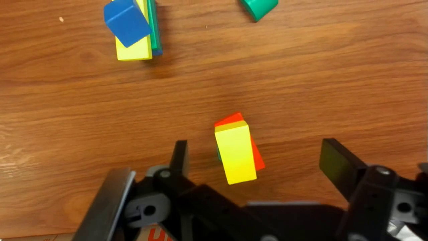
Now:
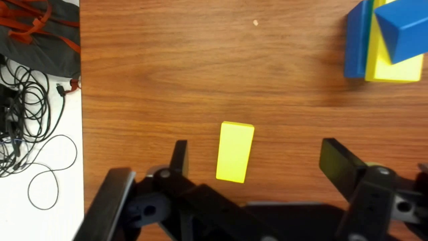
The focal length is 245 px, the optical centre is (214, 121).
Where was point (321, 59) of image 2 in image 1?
hidden
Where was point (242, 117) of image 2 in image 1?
[70, 100]
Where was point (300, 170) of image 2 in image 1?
[125, 136]
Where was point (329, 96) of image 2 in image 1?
[132, 74]
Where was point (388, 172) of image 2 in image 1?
on the gripper
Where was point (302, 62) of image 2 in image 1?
[105, 48]
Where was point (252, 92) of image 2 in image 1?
[73, 78]
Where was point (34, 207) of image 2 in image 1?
out of view
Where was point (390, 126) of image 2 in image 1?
[183, 91]
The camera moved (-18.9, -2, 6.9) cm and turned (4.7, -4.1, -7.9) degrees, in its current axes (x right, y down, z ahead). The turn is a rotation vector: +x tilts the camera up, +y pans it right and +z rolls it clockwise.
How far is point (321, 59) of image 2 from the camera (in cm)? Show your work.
Match in image 1: hidden, so can't triangulate
Depth by eye ~ 24.6 cm
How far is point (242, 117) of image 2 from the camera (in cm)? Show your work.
Match in image 1: (70, 100)
Lens distortion: small
With the camera's turn undone = (70, 100) rotated by (-4.7, 4.1, 7.9) degrees = (96, 103)
Shift in x = 96 - 242 = -146 px
Pixels from centre = 96 - 214 = -118 px
Depth = (focal length * move right - pixels from centre * move ahead) / shift = (245 * (-18.9) - (-118) * 6.9) / (-146) = (-4630.5 - (-814.2)) / (-146) = -3816.3 / (-146) = 26.1 cm
